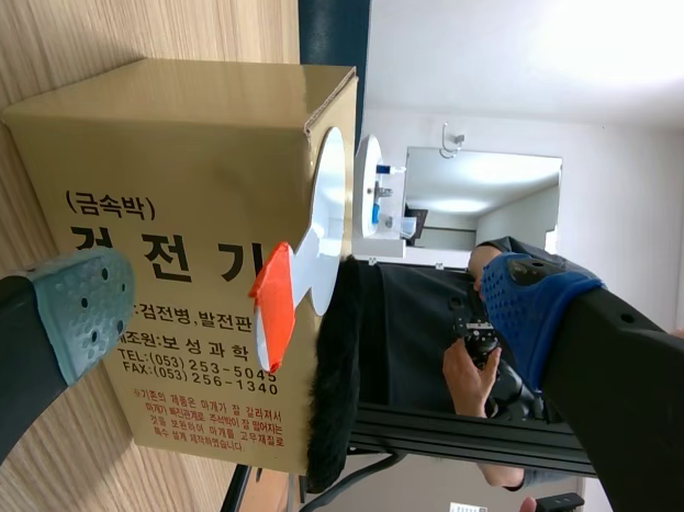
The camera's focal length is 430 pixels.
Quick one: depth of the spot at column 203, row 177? 126 mm
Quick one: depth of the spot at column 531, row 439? 798 mm
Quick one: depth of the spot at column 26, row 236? 149 mm
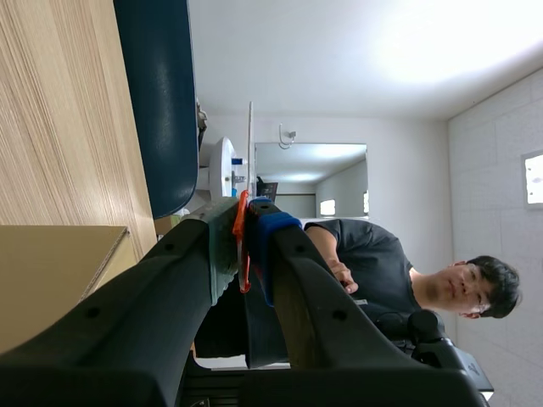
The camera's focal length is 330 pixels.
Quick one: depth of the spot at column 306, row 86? 2185 mm
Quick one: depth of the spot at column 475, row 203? 2412 mm
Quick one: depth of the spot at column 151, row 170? 543 mm
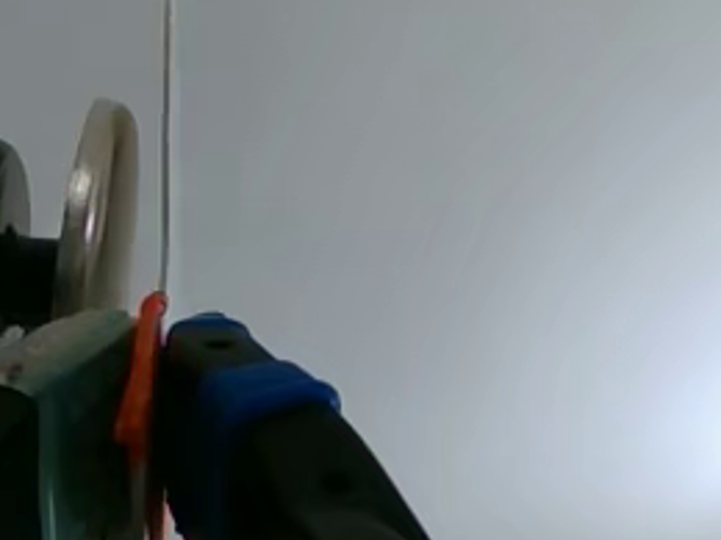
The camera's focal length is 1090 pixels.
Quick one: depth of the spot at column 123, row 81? 1218 mm
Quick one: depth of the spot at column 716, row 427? 1895 mm
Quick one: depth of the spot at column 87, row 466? 106 mm
